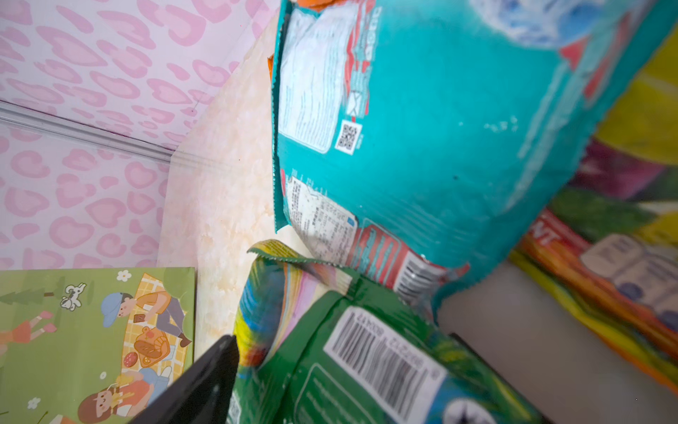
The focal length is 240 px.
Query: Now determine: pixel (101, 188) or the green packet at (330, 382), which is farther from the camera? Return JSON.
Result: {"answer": "pixel (101, 188)"}
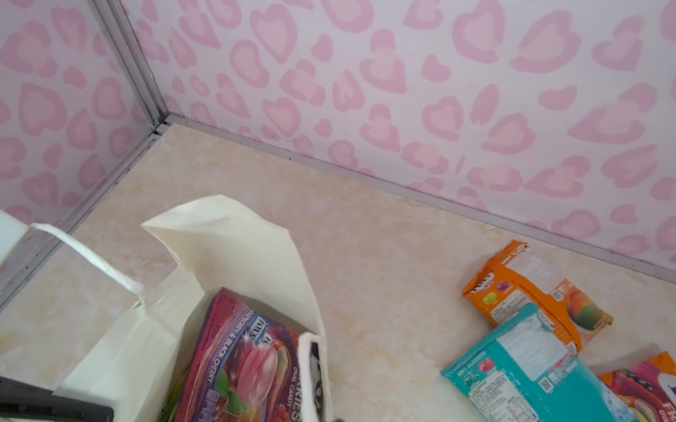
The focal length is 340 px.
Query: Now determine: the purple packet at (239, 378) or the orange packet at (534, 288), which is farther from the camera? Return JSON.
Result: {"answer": "orange packet"}
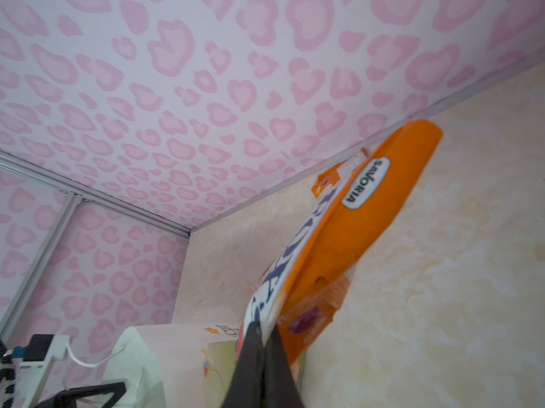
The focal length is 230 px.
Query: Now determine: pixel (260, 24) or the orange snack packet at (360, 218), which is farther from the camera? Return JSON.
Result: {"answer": "pixel (260, 24)"}
